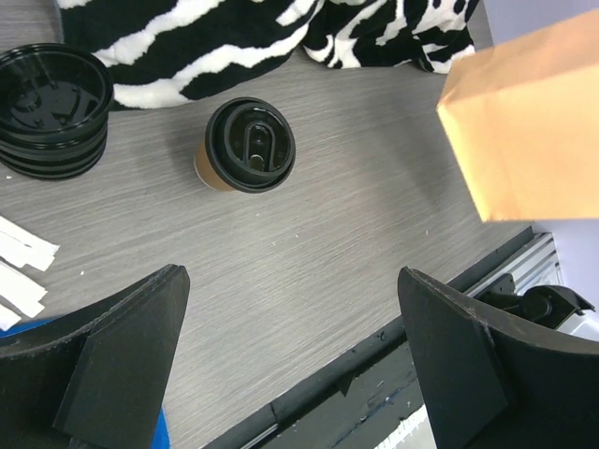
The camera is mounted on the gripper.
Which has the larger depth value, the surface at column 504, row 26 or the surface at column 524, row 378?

surface at column 504, row 26

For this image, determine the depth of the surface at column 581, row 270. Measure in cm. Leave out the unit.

81.4

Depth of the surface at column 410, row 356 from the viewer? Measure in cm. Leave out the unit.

56.2

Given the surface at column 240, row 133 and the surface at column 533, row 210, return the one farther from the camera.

surface at column 533, row 210

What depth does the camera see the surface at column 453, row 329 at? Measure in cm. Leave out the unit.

9.7

